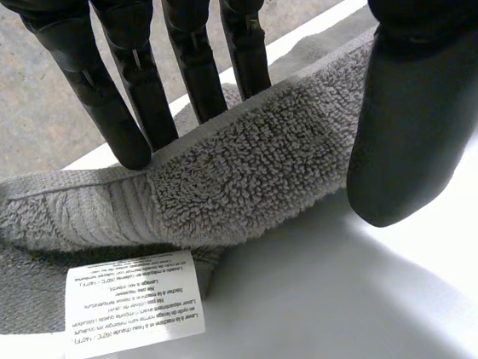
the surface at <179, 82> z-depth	67.1 cm
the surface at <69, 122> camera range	61.5 cm
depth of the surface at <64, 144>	62.1 cm
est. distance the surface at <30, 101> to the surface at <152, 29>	25.2 cm
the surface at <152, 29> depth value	62.5 cm
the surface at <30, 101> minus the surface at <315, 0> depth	-15.1 cm
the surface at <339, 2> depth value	75.6 cm
